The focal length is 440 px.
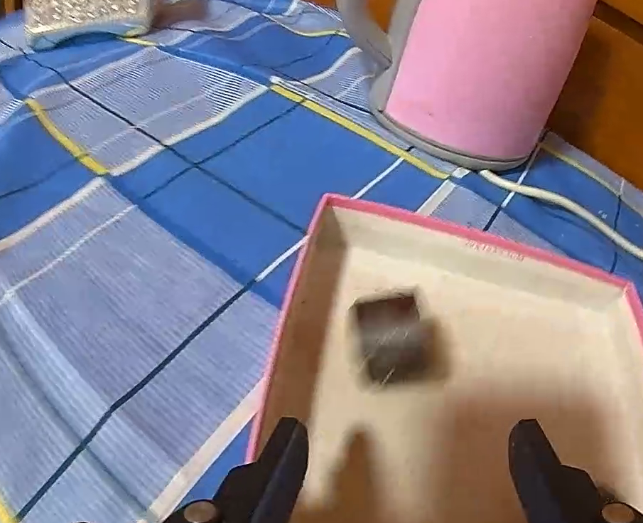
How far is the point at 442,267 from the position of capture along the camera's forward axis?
0.227 metres

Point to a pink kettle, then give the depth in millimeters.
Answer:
(482, 8), 233 millimeters

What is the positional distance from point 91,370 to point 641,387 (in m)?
0.267

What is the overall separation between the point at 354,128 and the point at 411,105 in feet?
0.148

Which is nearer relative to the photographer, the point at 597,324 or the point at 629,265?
the point at 597,324

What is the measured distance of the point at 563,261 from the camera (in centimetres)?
21.5

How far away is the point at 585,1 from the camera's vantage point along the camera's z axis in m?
0.224

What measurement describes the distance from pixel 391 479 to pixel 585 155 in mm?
390

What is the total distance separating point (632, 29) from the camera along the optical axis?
313mm

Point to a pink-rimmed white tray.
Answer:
[474,250]

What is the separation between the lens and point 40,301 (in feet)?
0.605

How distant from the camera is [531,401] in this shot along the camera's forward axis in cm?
18.2

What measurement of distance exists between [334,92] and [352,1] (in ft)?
0.334

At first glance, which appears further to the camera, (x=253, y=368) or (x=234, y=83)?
(x=234, y=83)

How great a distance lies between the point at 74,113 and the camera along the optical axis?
1.006ft

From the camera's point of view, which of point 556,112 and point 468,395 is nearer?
point 468,395

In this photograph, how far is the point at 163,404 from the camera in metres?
0.161

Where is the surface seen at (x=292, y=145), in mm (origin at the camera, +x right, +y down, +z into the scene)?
(-22, -80, 295)

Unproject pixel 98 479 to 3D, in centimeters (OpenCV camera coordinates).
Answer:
(-8.8, 7.6, 13.4)
